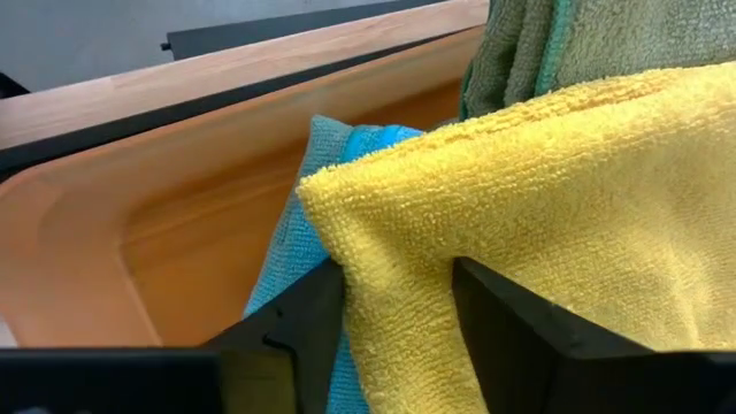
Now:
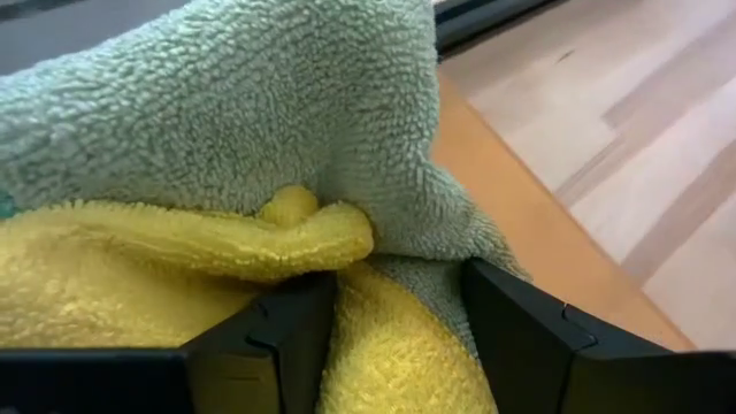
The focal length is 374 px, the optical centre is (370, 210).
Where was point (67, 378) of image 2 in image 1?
on the gripper
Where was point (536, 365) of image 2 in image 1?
on the gripper
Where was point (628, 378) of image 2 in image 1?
on the gripper
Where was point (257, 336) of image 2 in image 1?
on the gripper
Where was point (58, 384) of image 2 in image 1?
on the gripper
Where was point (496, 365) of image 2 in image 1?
on the gripper
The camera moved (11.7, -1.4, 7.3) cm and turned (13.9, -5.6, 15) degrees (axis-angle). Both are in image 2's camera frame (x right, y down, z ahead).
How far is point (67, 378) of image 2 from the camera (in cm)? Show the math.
Same point in image 1: it moves with the camera, so can't triangulate
Depth ≈ 3.4 cm
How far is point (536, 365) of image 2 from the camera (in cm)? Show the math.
Same point in image 1: it moves with the camera, so can't triangulate
Depth ≈ 6.8 cm
